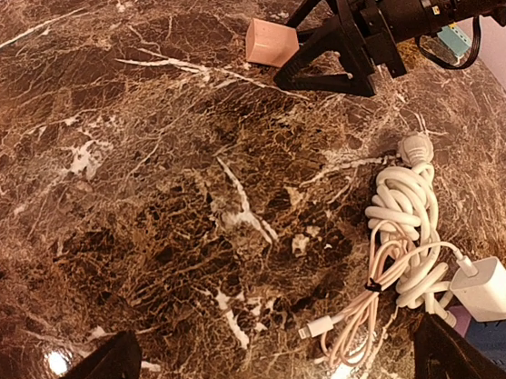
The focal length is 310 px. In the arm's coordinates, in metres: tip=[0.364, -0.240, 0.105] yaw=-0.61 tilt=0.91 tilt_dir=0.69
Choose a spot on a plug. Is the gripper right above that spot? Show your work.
Plug: at (489, 293)
Going straight down, the gripper lands at: (216, 338)
Error right in the image ≈ 0.168 m
Error up in the image ≈ 0.011 m
Image right, in the arm's axes = (cos(yaw), sin(yaw)) = (cos(-0.61), sin(-0.61)) = (0.820, -0.573)
Image up, in the arm's axes = (-sin(yaw), cos(yaw)) = (0.573, 0.820)
Move = error right × image right + error up × image up = 0.168 × (0.820, -0.573) + 0.011 × (0.573, 0.820) = (0.144, -0.087) m
Goal = tip + move = (0.364, -0.240) + (0.144, -0.087) = (0.508, -0.327) m
Length of the move = √(0.144² + (-0.087)²) = 0.168 m
Lined up (within 0.02 m)? 0.168 ≥ 0.02, so no
